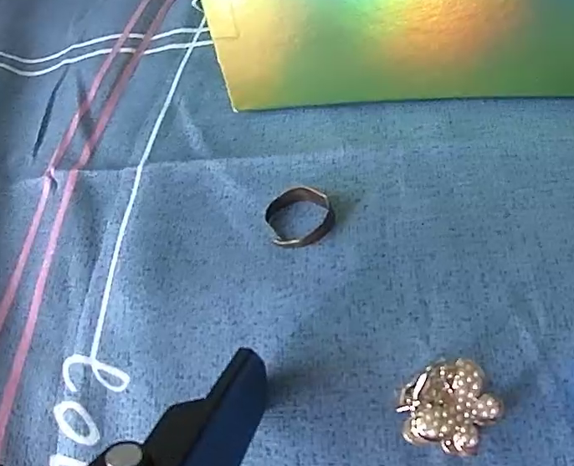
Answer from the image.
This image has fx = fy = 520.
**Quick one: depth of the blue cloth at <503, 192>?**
It's about 0.147 meters away.

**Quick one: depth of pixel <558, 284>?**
It's about 0.125 meters away.

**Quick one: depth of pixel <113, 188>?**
It's about 0.185 meters away.

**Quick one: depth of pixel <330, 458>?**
It's about 0.113 meters away.

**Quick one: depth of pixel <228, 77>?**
It's about 0.178 meters away.

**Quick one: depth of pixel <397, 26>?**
It's about 0.153 meters away.

